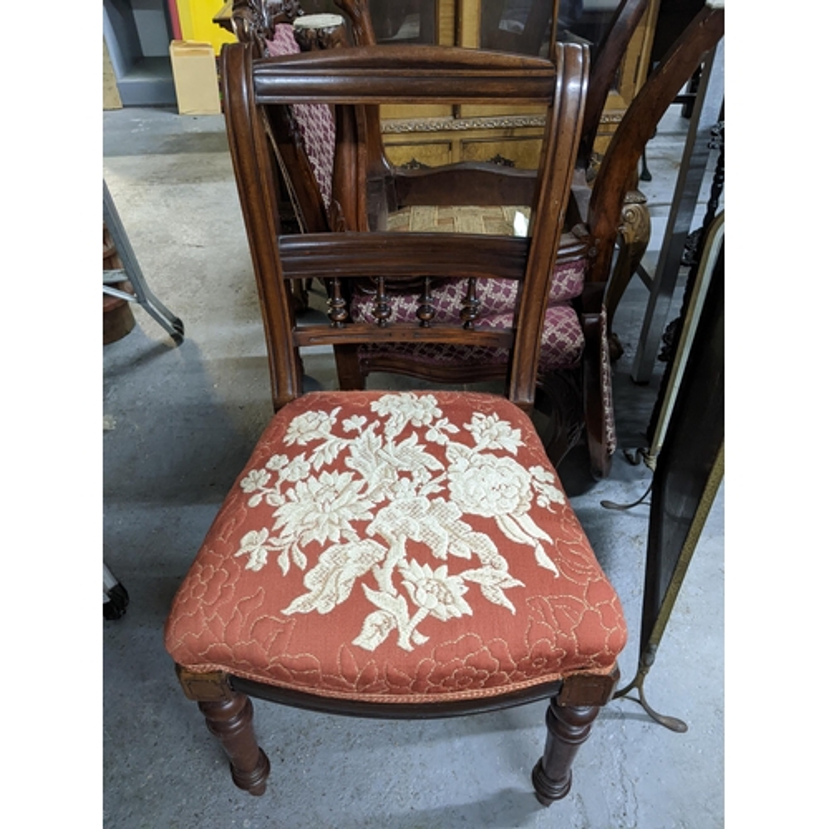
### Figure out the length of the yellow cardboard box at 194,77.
About 0.33 metres

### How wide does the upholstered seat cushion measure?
About 0.42 metres

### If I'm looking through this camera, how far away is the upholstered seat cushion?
About 0.97 metres

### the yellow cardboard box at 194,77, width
About 0.19 metres

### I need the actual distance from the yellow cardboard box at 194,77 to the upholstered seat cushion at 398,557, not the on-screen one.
About 3.62 metres

